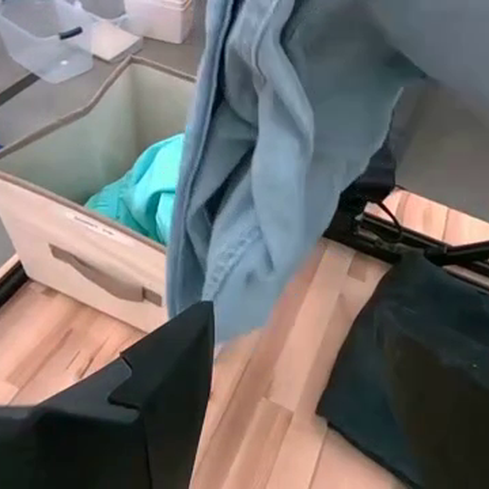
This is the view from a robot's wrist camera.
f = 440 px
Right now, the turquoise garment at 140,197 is 392 mm from the gripper tips.
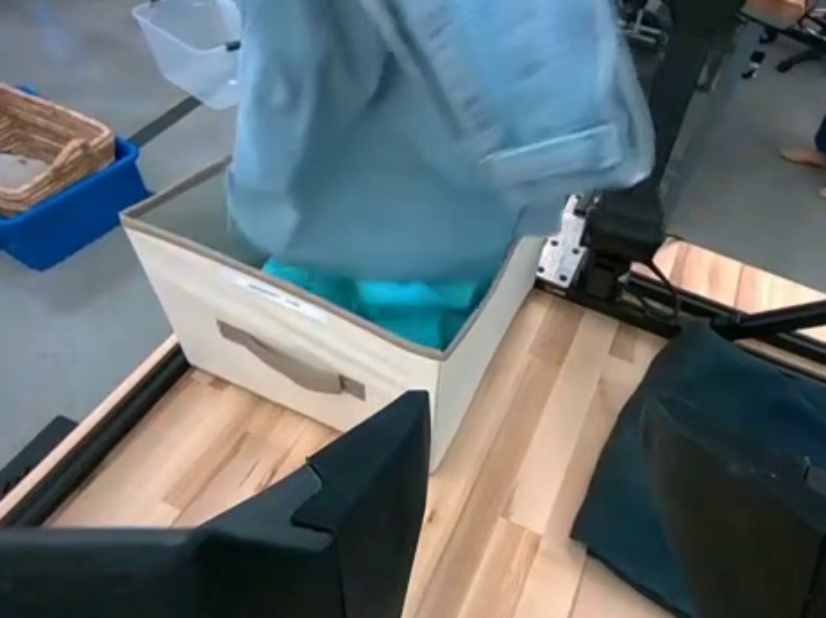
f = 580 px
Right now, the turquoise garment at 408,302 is 373 mm from the gripper tips.
